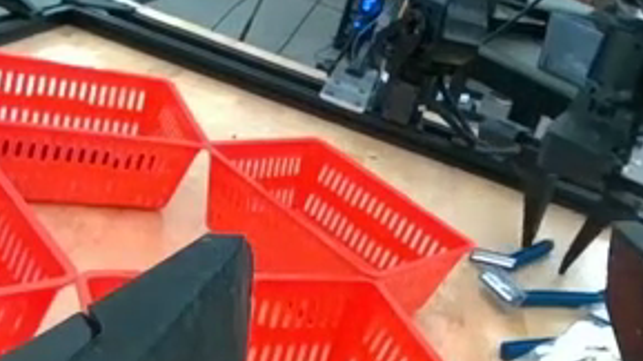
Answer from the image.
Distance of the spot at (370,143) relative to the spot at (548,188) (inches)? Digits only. 8.6
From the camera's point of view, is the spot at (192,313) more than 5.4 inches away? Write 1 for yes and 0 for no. 0
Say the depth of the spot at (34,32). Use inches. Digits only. 27.8
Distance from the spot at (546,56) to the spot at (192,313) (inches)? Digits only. 45.2
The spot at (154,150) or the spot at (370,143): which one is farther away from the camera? spot at (370,143)
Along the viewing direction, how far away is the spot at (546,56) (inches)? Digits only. 45.0
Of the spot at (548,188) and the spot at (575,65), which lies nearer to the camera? spot at (548,188)
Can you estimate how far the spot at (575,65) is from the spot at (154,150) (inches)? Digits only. 33.2
